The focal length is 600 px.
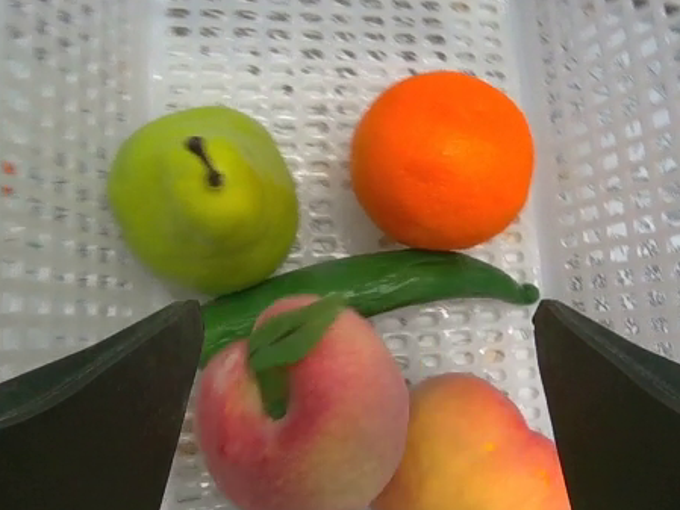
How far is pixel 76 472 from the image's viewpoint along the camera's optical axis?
0.298ft

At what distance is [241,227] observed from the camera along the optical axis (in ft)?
0.631

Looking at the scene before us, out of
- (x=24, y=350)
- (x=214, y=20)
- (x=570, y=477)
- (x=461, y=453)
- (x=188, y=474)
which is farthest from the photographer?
(x=214, y=20)

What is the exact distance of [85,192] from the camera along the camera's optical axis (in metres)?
0.223

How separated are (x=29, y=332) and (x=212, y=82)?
0.148m

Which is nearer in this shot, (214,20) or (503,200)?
(503,200)

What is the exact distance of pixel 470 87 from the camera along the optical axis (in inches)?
9.08

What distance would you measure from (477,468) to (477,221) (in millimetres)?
89

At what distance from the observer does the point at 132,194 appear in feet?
0.682

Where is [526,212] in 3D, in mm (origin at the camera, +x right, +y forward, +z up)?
(96, 300, 22)

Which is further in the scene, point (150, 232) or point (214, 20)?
point (214, 20)

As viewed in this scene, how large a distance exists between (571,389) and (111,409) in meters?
0.088

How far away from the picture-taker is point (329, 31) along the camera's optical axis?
0.965ft

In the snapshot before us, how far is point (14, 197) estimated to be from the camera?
182 mm

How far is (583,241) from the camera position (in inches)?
10.95

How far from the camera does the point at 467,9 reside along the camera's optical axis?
0.309 metres

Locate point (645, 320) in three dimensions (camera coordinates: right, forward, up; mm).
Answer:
(129, 244, -27)

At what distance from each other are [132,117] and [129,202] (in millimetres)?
75

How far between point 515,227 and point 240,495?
0.605 feet

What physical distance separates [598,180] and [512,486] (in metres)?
0.146

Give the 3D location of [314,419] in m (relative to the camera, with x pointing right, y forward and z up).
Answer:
(-0.007, 0.177, -0.048)

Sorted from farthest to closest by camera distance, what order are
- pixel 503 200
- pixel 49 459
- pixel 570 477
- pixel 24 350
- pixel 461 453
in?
pixel 503 200, pixel 461 453, pixel 24 350, pixel 570 477, pixel 49 459
